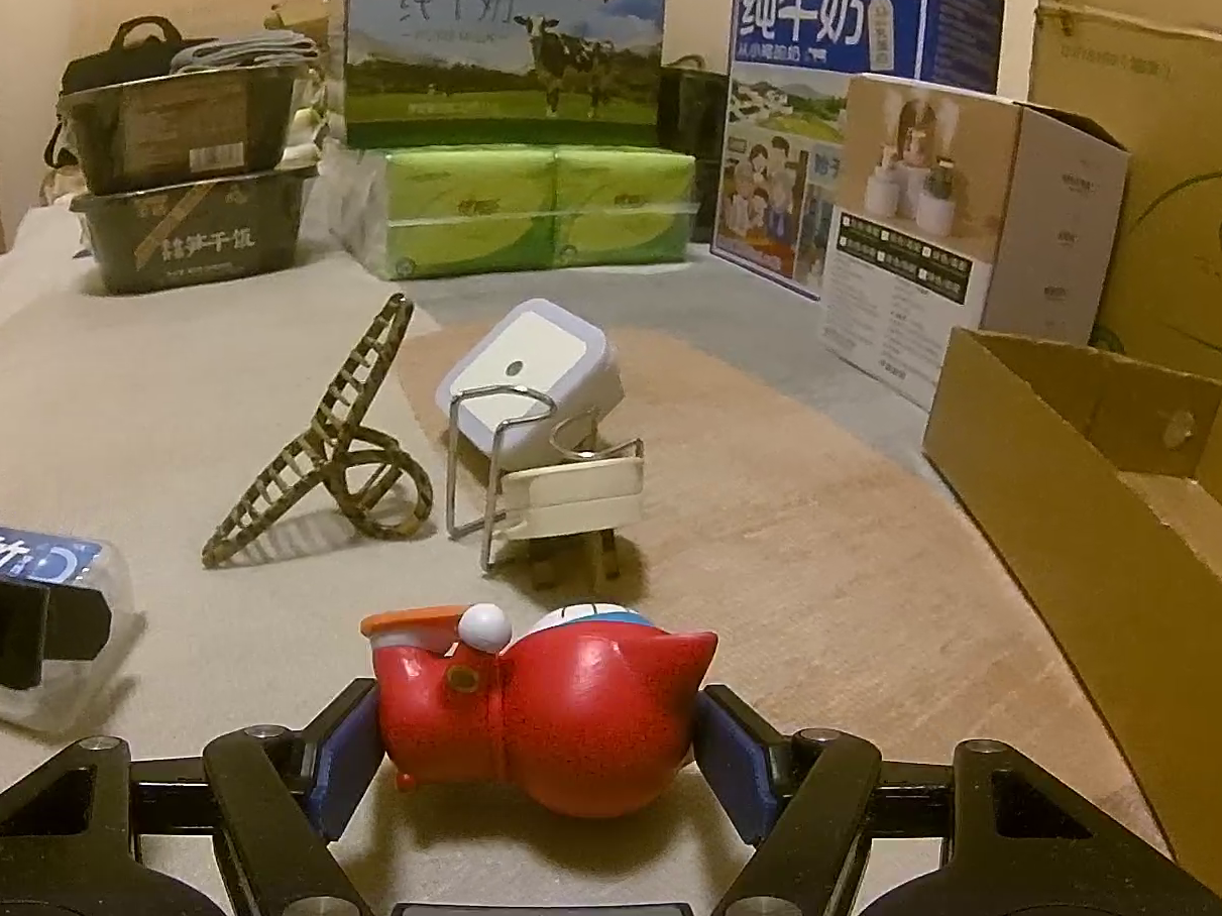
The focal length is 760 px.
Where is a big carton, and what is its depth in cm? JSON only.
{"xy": [808, 26], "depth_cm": 45.9}
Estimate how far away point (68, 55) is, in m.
1.12
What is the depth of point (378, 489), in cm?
26.0
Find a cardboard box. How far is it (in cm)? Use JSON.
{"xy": [977, 213], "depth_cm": 31.2}
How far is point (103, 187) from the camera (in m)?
0.47
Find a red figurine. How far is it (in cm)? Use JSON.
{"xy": [579, 713], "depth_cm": 11.7}
